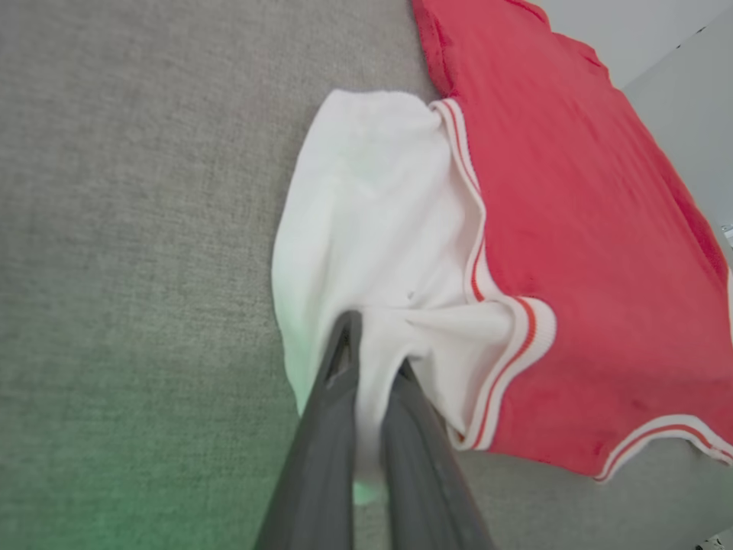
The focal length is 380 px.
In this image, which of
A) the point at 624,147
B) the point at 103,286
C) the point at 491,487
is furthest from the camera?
the point at 624,147

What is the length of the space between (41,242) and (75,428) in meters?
0.05

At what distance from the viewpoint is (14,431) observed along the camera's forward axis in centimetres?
8.4

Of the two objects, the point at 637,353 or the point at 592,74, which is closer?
the point at 637,353

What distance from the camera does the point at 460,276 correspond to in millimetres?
144

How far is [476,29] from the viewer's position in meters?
0.22

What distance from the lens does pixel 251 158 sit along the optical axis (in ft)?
0.41

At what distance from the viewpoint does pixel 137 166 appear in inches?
4.25

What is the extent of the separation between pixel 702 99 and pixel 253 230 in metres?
1.02

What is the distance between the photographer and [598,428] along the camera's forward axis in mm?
173

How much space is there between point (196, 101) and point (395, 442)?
119 millimetres

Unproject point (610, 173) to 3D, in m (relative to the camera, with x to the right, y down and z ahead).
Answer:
(0.171, -0.072, 0.261)

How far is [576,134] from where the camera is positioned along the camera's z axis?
25.2cm

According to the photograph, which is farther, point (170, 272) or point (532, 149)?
point (532, 149)

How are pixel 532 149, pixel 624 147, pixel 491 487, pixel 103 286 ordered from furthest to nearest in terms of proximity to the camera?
1. pixel 624 147
2. pixel 532 149
3. pixel 491 487
4. pixel 103 286

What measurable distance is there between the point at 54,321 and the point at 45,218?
0.090 ft

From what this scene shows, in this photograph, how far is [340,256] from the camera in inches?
4.58

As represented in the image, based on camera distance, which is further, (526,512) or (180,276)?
(526,512)

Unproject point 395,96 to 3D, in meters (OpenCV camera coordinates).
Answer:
(0.011, -0.071, 0.149)

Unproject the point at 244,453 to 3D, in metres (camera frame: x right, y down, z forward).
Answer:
(-0.034, 0.050, 0.107)

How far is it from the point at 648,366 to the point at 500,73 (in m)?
0.18

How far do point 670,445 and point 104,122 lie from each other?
0.32m

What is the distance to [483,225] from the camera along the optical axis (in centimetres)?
15.9
